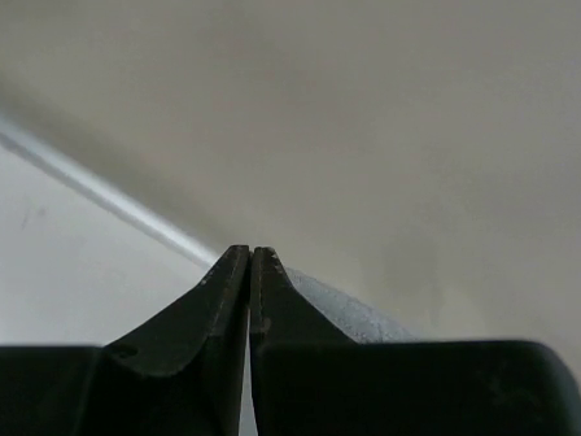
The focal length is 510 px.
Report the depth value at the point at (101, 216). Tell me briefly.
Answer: Somewhere near 57.2 cm.
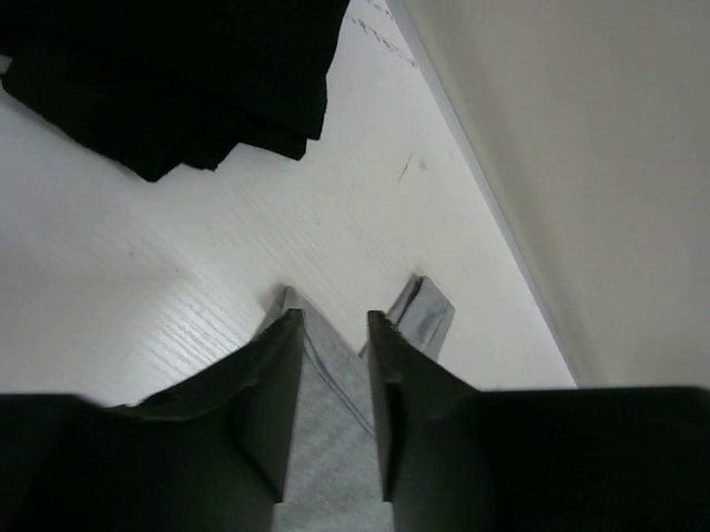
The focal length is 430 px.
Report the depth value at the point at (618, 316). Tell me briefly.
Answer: Somewhere near 44.8 cm.
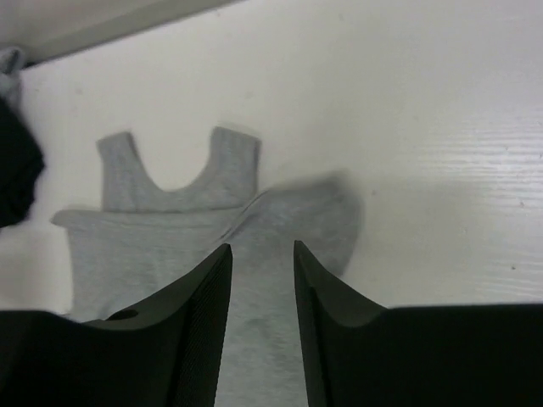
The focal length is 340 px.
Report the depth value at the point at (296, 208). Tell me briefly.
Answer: Somewhere near 26.4 cm.
